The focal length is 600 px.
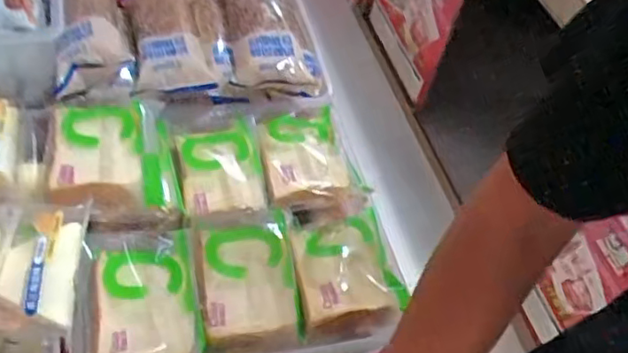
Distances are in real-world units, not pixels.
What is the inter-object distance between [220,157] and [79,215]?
0.502 feet

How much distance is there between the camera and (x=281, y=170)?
1.921 ft

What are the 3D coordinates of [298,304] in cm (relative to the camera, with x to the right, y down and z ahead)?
(-1.3, 11.2, 51.9)

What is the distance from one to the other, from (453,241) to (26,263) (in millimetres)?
320

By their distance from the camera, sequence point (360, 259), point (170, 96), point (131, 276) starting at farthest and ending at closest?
1. point (170, 96)
2. point (360, 259)
3. point (131, 276)

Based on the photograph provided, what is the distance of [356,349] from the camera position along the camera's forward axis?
0.499 metres

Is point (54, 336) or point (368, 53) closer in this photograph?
point (54, 336)

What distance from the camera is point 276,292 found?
52.3 centimetres

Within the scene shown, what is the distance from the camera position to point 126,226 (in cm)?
52.3

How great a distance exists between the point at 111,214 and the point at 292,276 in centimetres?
17.1

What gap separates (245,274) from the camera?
522 mm

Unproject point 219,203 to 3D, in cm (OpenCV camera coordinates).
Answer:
(-9.0, 2.5, 56.4)

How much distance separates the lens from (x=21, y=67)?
1.821 feet

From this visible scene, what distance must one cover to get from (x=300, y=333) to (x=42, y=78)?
1.150ft

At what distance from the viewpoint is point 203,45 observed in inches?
24.80

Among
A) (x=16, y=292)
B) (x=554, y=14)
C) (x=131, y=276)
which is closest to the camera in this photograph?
(x=16, y=292)

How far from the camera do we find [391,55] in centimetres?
179.2

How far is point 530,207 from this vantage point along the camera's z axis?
390mm

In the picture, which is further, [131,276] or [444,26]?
[444,26]

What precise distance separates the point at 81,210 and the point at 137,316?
0.102 metres

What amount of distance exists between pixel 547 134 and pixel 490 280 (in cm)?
10.0

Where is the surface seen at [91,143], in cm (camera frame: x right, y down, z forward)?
(-20.4, -3.0, 53.7)

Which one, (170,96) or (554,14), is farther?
(554,14)
